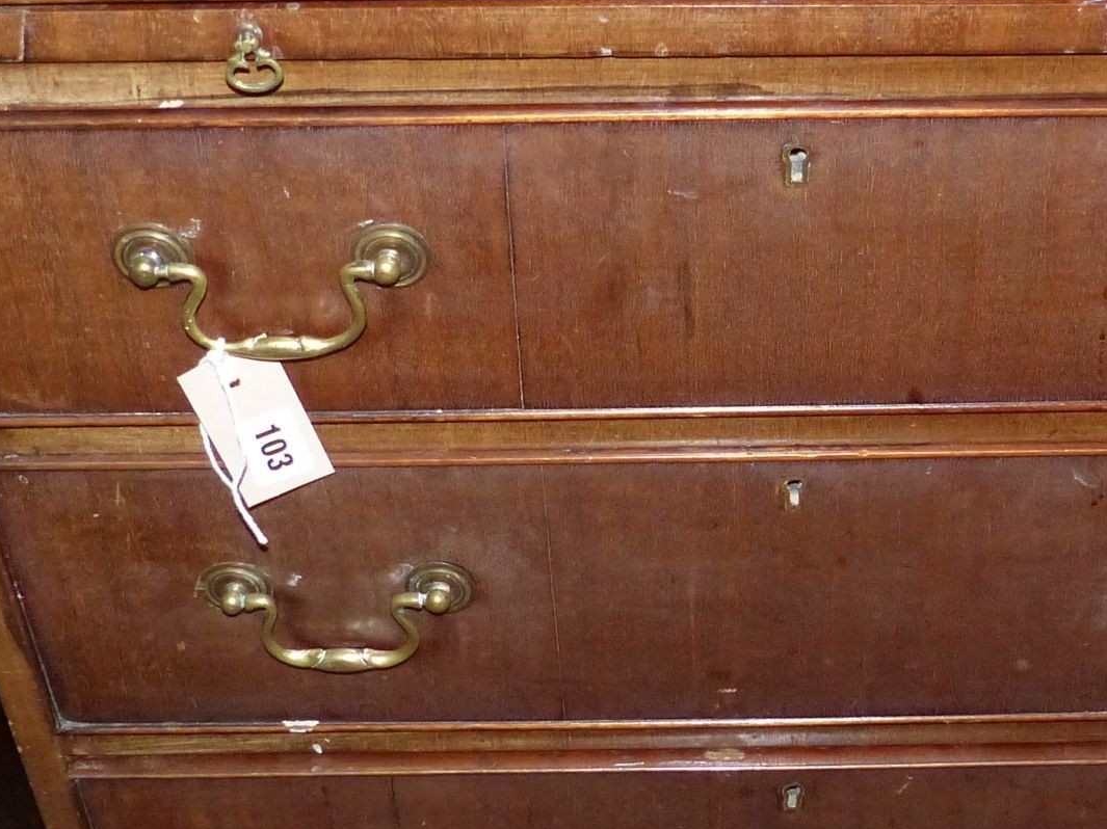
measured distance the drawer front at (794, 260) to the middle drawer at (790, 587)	0.6ft.
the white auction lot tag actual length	0.2ft.
